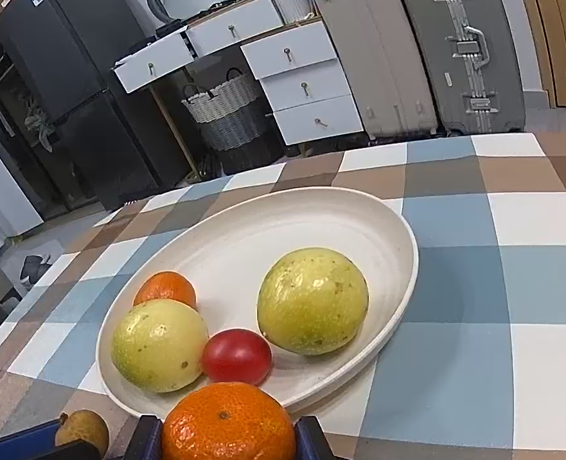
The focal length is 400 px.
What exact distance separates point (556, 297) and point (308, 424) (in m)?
0.175

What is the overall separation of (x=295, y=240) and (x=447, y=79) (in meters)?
1.449

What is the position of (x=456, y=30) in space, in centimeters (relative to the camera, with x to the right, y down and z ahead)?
(67.6, -80.9, 128.7)

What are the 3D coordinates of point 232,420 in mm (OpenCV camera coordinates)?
(-13, 52, 98)

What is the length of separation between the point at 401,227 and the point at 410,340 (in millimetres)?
75

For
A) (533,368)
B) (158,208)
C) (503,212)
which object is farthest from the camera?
(158,208)

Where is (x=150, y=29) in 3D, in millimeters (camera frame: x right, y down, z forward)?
(-734, -1283, 2120)

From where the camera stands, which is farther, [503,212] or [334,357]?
[503,212]

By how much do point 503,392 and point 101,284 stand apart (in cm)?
37.0

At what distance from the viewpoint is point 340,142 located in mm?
1821

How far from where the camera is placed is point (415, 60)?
56.71 inches

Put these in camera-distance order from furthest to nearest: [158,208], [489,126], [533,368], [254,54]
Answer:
[254,54] > [489,126] > [158,208] > [533,368]

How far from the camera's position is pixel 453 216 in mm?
282

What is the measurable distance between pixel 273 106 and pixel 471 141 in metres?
1.501

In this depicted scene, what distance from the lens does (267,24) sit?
61.66 inches

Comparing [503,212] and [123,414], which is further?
[503,212]

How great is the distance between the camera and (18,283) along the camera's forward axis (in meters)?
2.117

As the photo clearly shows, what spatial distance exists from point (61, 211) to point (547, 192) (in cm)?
324.0

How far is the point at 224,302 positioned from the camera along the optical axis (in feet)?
0.886

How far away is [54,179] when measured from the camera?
8.666 feet

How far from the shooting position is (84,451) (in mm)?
111

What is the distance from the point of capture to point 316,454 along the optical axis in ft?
0.286
